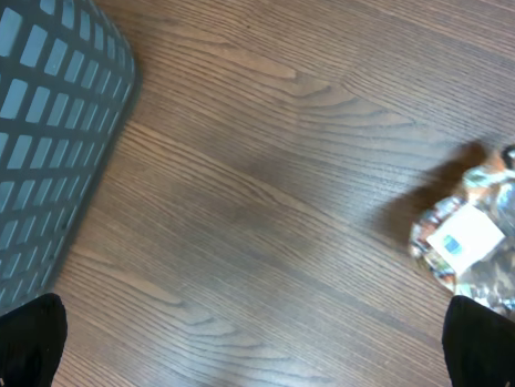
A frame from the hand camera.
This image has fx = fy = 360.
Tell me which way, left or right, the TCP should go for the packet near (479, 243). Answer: Right
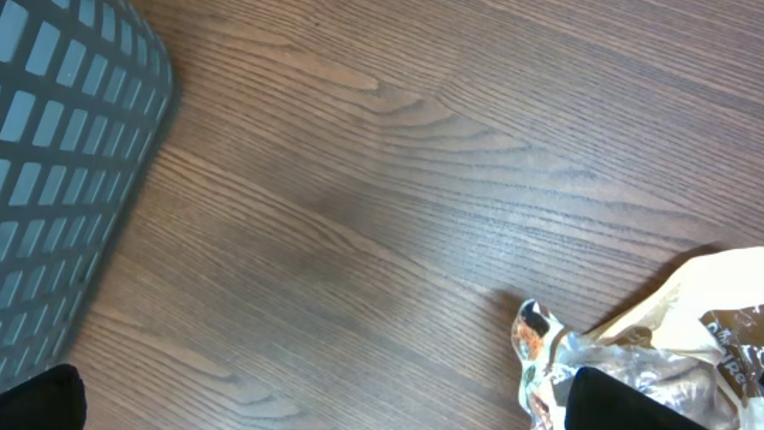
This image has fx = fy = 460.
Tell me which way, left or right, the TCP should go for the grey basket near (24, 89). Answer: Left
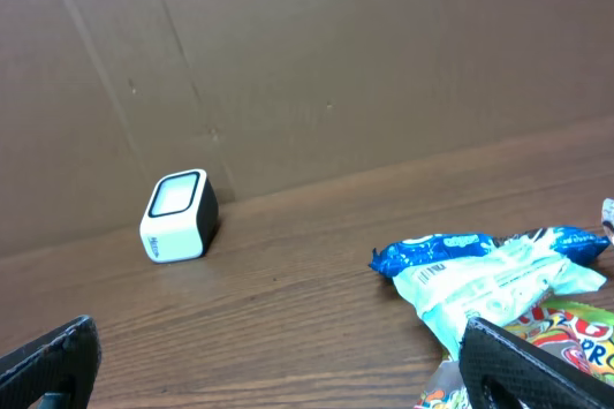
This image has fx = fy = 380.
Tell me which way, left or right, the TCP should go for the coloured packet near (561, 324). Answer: Right
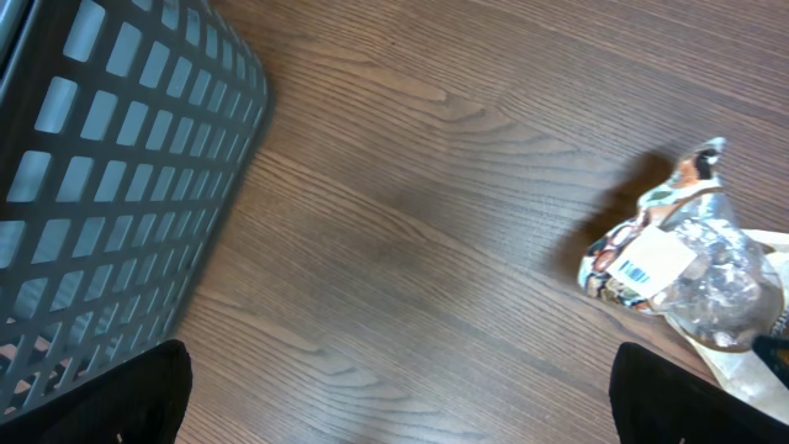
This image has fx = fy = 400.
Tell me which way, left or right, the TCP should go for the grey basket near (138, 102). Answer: Left
